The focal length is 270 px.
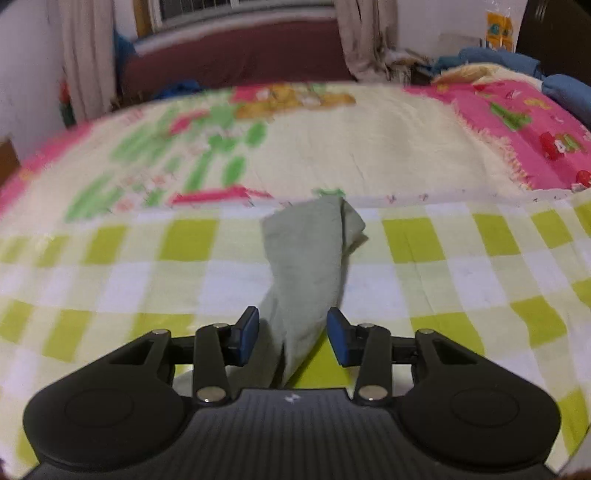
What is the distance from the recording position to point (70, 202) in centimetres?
35.3

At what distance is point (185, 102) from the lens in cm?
73.0

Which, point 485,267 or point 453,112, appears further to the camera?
point 453,112

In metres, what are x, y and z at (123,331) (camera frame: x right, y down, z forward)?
(-0.135, 0.069, 0.186)

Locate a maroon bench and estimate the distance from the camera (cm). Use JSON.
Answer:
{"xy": [236, 55], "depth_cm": 139.4}

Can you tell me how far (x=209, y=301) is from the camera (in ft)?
0.676

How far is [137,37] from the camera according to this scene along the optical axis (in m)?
1.354

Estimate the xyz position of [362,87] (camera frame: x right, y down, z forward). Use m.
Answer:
(0.202, -0.450, 0.671)

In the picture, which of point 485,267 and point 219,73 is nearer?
point 485,267

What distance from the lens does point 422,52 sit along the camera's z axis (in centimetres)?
134.9

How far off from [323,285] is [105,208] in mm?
324

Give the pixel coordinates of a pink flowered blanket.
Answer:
(517, 122)

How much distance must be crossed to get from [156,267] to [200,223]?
67 mm

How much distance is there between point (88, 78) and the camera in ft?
4.287

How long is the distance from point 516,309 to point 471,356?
7.32 inches

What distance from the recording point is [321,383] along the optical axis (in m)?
0.152

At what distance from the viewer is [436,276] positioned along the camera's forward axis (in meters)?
0.220

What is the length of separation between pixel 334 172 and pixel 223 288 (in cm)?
20.5

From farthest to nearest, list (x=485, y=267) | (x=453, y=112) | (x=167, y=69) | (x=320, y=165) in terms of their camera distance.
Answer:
(x=167, y=69)
(x=453, y=112)
(x=320, y=165)
(x=485, y=267)
